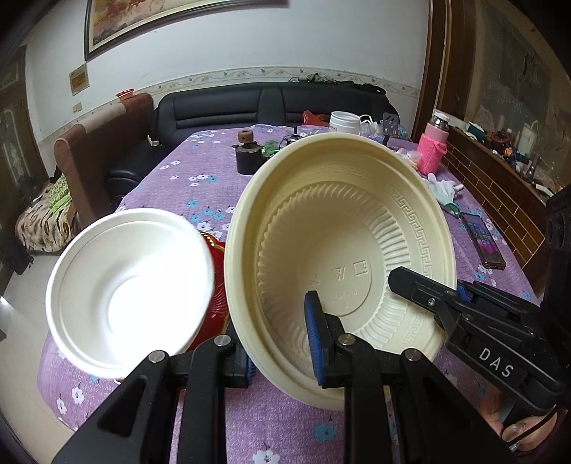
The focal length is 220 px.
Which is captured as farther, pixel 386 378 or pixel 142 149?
pixel 142 149

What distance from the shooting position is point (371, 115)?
133.3 centimetres

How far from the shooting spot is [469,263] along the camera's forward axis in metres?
0.291

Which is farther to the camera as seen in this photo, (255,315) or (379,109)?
(379,109)

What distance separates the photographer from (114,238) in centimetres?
16.4

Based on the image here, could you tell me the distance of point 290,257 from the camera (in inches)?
5.02

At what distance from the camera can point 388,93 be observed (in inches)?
54.87

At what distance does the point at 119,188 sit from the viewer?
1.059 m

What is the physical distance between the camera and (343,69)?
4.224ft

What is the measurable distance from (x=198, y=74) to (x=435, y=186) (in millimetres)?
1798

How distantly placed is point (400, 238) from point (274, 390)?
17.6 cm

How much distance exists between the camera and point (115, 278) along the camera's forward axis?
161 mm

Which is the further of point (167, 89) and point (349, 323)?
point (167, 89)

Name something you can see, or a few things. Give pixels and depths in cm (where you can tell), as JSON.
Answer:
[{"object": "purple flowered table", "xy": [200, 167], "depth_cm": 48.0}, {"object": "white bowl", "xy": [129, 289], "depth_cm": 16.2}, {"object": "large cream plastic bowl", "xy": [342, 249], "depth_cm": 14.4}, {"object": "white tub", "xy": [344, 123], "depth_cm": 49.3}, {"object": "phone", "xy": [481, 243]}, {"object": "pink-sleeved bottle", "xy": [433, 146], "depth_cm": 44.3}]

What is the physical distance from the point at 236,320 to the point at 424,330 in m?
0.122

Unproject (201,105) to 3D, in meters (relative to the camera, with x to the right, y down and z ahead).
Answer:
(-0.595, -0.955, 1.267)

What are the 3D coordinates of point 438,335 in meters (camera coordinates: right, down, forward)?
(0.100, 0.062, 0.107)

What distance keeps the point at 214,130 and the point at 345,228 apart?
722mm
